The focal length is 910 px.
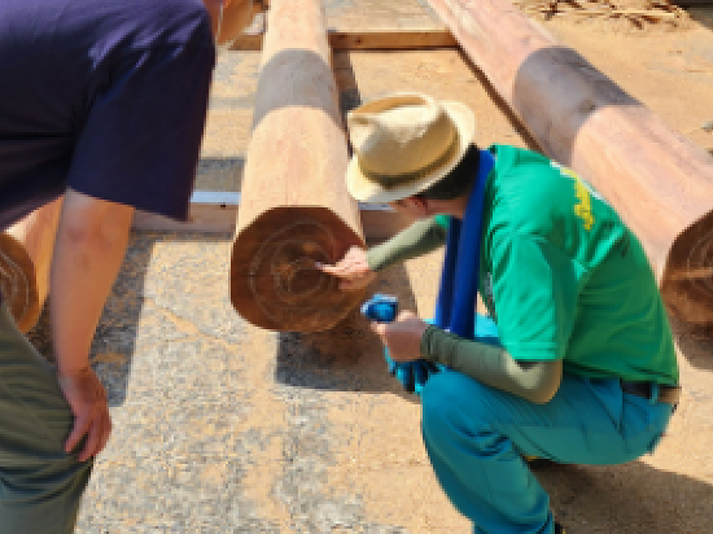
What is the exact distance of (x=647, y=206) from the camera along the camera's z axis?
3.15 meters

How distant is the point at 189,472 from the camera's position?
2632 millimetres

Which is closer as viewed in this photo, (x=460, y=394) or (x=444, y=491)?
(x=460, y=394)

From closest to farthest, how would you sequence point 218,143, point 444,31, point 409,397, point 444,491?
point 444,491 < point 409,397 < point 218,143 < point 444,31

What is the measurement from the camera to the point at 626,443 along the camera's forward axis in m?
2.07

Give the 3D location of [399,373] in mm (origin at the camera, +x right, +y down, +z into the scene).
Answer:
(106, 266, 2290)

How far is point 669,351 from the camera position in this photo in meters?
2.12

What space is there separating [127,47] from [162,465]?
160 centimetres

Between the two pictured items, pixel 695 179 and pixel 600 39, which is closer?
pixel 695 179

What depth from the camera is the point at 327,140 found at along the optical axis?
11.4ft

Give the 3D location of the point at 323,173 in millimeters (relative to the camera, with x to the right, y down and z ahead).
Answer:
(-116, -324, 3099)

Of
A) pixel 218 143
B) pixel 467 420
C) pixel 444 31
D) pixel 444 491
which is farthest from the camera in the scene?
pixel 444 31

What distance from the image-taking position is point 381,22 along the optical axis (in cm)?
830

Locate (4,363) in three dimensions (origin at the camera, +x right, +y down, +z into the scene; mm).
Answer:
(-627, 172, 1578)

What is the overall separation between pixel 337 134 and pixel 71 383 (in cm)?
214

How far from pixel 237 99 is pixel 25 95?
183 inches

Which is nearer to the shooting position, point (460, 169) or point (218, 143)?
point (460, 169)

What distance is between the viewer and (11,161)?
1.45m

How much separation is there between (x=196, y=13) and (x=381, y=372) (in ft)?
6.31

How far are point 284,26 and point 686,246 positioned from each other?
3.08 metres

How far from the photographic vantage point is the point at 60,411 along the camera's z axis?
1.66 meters

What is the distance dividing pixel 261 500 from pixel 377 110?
45.6 inches

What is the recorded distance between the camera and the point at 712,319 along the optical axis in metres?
3.15
